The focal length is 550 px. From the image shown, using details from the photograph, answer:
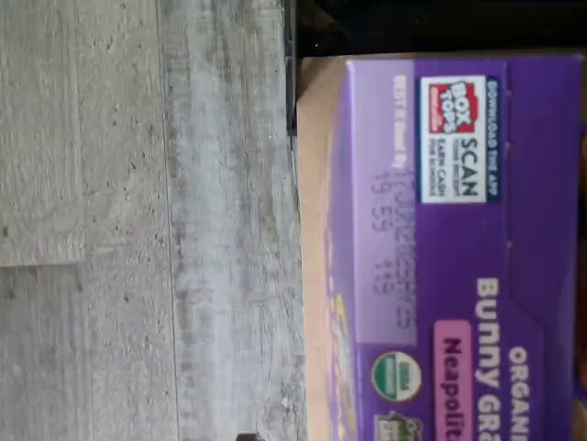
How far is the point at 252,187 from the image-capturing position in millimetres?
383

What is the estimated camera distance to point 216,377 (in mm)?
382

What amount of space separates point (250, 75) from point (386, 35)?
0.476ft

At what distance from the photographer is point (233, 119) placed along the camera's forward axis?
38.3 cm

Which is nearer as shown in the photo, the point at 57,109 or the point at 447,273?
the point at 447,273

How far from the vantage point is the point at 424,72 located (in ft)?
0.36

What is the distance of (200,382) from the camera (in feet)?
1.25

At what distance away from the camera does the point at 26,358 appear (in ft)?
1.24

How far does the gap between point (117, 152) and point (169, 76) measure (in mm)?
62

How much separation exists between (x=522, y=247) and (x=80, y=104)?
34.3 centimetres

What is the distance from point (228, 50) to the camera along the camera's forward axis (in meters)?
0.38

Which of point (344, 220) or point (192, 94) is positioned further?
point (192, 94)

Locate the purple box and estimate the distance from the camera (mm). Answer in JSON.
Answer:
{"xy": [459, 231], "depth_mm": 110}

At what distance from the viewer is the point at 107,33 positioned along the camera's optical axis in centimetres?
37.9

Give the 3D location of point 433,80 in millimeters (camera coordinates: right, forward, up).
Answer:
(26, 110, 30)

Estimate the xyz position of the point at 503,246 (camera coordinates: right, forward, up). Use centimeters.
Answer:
(4.0, 11.0, -0.3)

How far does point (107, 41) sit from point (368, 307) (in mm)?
336
